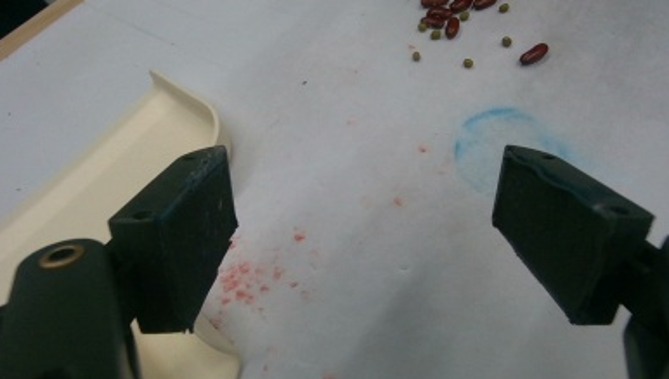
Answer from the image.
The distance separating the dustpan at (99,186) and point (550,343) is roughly 23.0 cm.
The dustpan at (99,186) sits 21.4 cm from the camera.
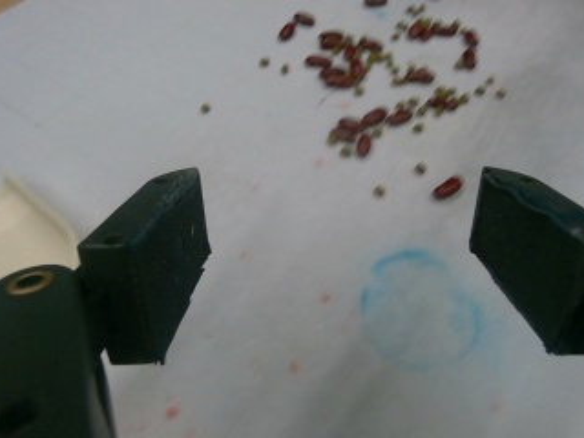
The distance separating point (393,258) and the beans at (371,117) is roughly 8.2 cm.
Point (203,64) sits 26.0 cm from the camera.
